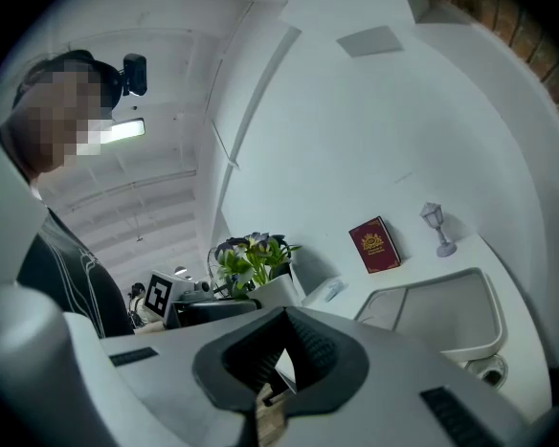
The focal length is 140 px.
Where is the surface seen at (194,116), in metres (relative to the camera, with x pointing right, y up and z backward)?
(-1.183, 1.483, -1.606)

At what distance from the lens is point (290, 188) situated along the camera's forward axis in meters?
0.914

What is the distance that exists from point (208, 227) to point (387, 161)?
324.4 cm

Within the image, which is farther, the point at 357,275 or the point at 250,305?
the point at 357,275

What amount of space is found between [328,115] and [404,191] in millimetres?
491

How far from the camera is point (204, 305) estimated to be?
0.157 metres

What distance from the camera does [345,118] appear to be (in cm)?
53.2

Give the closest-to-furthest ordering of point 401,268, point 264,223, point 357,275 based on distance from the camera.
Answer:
point 401,268 → point 357,275 → point 264,223

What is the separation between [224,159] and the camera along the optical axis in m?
1.464

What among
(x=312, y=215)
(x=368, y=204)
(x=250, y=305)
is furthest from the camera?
(x=312, y=215)

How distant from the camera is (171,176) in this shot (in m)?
2.487

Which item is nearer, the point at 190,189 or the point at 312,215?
the point at 312,215

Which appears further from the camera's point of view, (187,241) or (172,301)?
(187,241)

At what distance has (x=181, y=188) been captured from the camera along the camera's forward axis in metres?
3.129

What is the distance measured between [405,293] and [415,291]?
2.8cm

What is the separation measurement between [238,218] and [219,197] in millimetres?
507

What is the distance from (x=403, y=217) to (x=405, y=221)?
0.058ft

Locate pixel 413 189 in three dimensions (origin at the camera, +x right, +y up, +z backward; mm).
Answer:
(492, 134, -404)

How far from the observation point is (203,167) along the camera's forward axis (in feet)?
7.357

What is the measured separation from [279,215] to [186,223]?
13.297 ft

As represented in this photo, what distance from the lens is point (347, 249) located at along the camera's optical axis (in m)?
0.694

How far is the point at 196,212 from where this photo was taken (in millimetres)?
3727

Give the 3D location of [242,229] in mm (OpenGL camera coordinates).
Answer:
(-439, -67, -1696)
